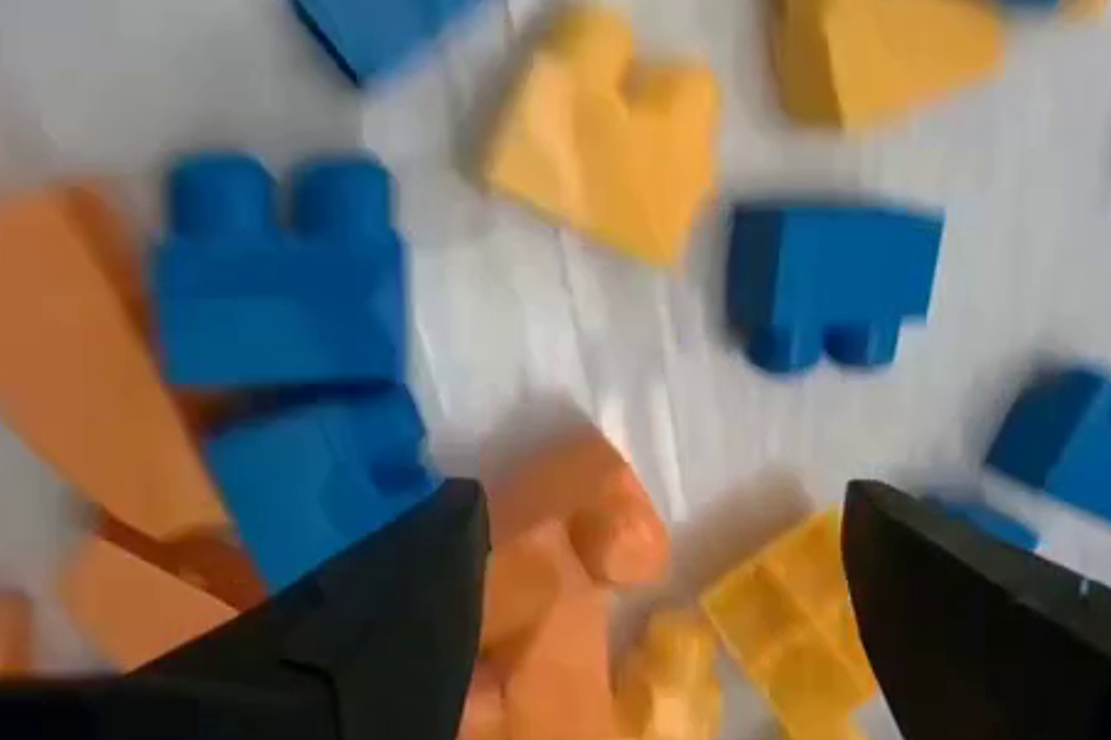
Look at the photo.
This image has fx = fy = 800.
Input: Would pushing the two-stud blue block at (278,271) away from the orange block at (556,554) send it rightward in this image?
[1] yes
[2] no
Output: 2
Input: If pixel rows were numbered from the bottom of the photo upward, which of the yellow block at (605,129) or the orange block at (556,554) would sit on a higher-numbered row?
[1] the yellow block
[2] the orange block
Output: 1
Input: Is the two-stud blue block at (278,271) closer to the image's right edge than to its left edge?
[1] no
[2] yes
Output: 1
